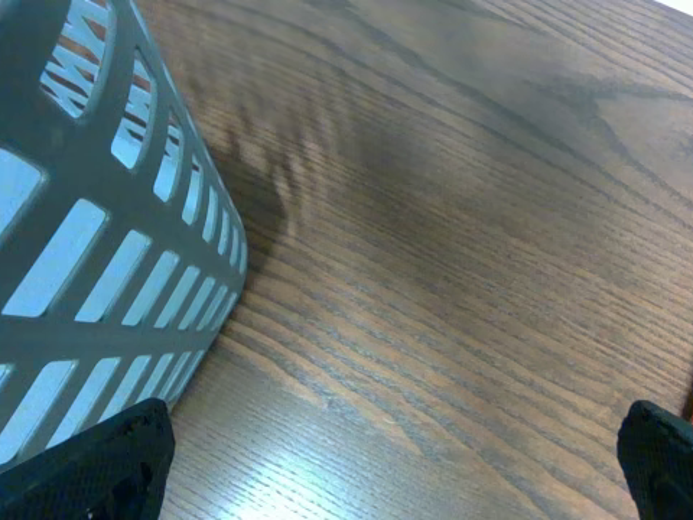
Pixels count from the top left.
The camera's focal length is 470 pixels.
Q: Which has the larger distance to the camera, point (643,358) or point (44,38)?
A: point (643,358)
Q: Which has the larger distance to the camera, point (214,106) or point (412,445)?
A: point (214,106)
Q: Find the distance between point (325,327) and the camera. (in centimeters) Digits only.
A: 27.5
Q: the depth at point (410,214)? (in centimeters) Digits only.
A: 28.7
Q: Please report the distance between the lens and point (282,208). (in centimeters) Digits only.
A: 29.1
